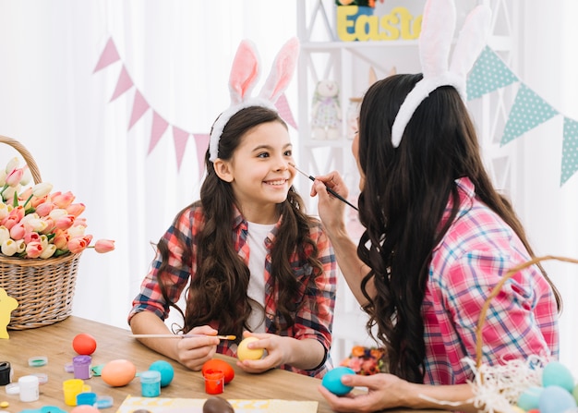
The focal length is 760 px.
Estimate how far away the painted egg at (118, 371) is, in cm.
140.4
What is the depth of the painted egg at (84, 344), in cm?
157.3
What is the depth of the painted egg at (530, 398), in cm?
102.1
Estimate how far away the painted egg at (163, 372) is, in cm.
140.0
